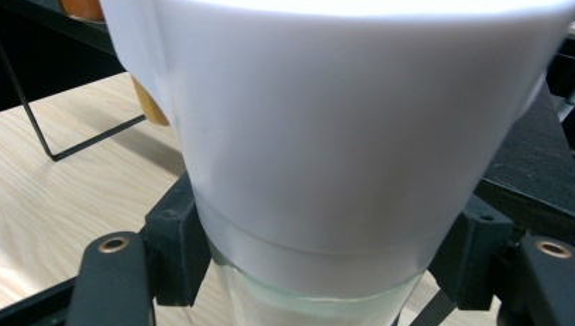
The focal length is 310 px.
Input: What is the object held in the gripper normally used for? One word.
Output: Drinking
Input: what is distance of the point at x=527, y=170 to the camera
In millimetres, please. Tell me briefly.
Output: About 136 mm.
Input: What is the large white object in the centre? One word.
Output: Cup
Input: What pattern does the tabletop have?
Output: The tabletop has a pale wood-grain pattern.
